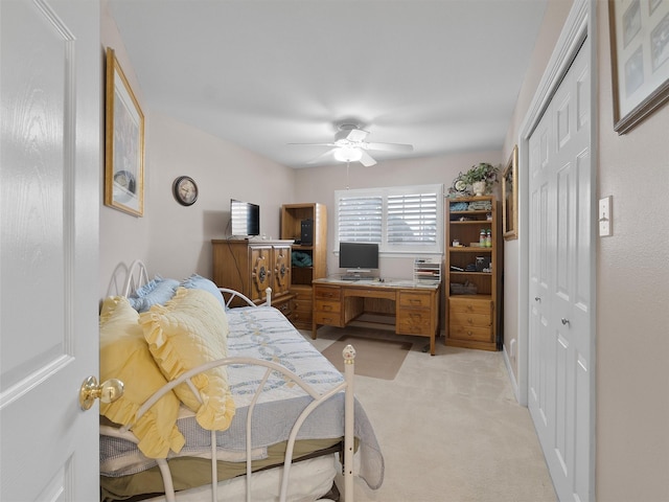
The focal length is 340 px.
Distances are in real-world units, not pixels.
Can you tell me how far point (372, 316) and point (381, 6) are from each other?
158 inches

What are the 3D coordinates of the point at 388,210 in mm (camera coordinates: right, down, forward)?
(794, -593, 4980)

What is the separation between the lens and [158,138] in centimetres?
312

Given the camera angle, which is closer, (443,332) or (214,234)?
(214,234)

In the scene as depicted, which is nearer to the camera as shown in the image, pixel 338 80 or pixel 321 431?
pixel 321 431

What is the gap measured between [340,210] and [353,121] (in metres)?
2.07

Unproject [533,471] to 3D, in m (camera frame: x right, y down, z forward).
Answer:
(1.11, 1.23, 1.89)

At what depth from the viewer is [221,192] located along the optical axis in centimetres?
394

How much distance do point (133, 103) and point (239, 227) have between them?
5.69ft

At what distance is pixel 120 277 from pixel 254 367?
3.70 ft

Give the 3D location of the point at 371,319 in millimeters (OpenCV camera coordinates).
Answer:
(555, 1024, 5051)

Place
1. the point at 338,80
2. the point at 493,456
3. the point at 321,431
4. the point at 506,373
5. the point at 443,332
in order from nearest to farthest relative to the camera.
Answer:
the point at 321,431 < the point at 493,456 < the point at 338,80 < the point at 506,373 < the point at 443,332

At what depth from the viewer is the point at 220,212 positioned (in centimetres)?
392

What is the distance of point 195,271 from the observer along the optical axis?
11.8 ft

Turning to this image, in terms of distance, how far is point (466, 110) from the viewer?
307 cm

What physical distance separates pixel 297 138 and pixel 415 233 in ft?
6.98

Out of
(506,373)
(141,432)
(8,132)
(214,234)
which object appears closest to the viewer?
(8,132)

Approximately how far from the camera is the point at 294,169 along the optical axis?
5.53 meters

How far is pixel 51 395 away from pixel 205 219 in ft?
10.8

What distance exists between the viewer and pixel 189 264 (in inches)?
138

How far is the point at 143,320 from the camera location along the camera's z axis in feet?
4.10

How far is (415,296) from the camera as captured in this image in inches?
158

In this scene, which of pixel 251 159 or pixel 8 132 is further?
pixel 251 159
